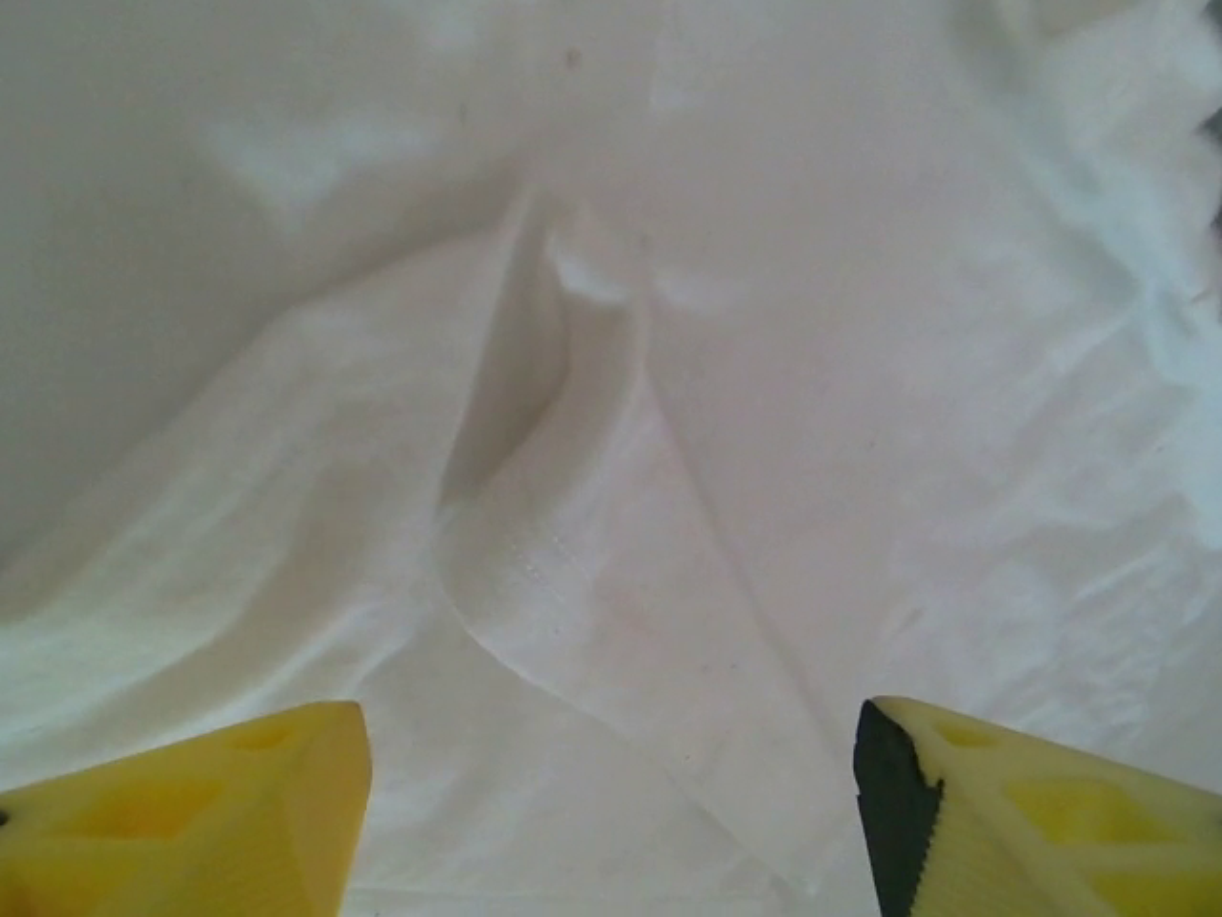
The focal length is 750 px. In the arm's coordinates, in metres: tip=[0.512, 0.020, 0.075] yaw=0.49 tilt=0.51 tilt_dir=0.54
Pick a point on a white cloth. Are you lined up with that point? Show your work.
White cloth: pixel (808, 405)
Going straight down, the gripper lands at: (467, 543)
Error right in the picture ≈ 0.078 m
Error up in the picture ≈ 0.013 m
Picture right, in the arm's axes = (cos(yaw), sin(yaw)) = (cos(0.49), sin(0.49)) = (0.882, 0.471)
Picture up, in the arm's axes = (-sin(yaw), cos(yaw)) = (-0.471, 0.882)
Move = error right · picture right + error up · picture up = 0.078 · (0.882, 0.471) + 0.013 · (-0.471, 0.882) = (0.063, 0.048) m
New position = tip + move = (0.512, 0.020) + (0.063, 0.048) = (0.575, 0.068) m
Distance to move = √(0.063² + 0.048²) = 0.079 m
Lined up (within 0.02 m)? 0.079 ≥ 0.02, so no
